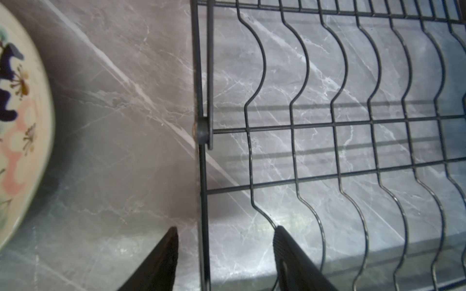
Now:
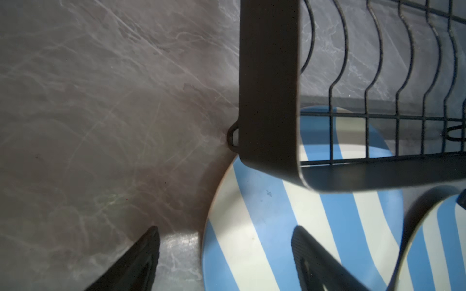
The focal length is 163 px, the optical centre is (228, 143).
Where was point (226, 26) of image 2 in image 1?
[189, 263]
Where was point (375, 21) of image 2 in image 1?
[355, 204]
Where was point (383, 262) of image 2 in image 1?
out of view
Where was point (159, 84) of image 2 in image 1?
out of view
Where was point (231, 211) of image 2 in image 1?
out of view
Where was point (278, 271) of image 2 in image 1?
out of view
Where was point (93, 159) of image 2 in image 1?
out of view
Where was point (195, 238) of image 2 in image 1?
out of view
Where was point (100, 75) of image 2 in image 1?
out of view
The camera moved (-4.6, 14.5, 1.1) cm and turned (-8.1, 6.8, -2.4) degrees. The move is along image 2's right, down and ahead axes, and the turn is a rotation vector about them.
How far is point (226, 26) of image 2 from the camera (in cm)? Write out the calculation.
In image 1: (189, 263)
Lens distortion: small, but non-square pixels can throw off triangulation
Depth ≈ 11.8 cm
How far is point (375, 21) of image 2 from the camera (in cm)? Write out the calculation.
In image 1: (355, 204)
Lens distortion: small, but non-square pixels can throw off triangulation
Depth ≈ 15.7 cm
